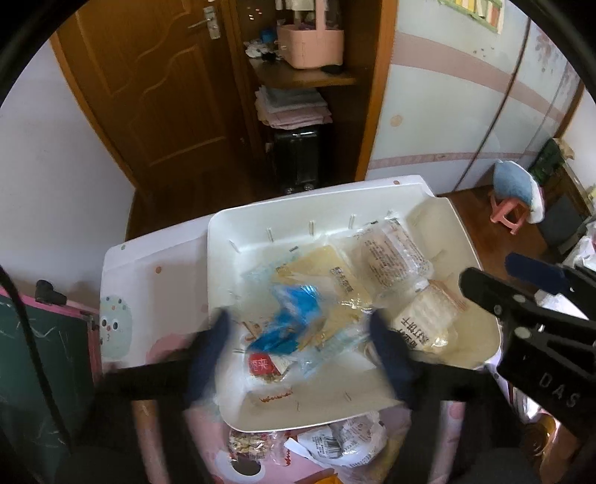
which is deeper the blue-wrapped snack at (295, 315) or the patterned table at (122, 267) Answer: That's the patterned table.
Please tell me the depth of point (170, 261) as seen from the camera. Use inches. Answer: Around 13.3 in.
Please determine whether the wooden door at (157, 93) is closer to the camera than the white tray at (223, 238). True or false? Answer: False.
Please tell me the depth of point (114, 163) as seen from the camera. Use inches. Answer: It's roughly 39.6 in from the lens.
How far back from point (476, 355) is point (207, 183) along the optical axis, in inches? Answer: By about 43.3 in.
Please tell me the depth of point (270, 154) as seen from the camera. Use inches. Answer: 41.3 in, roughly.
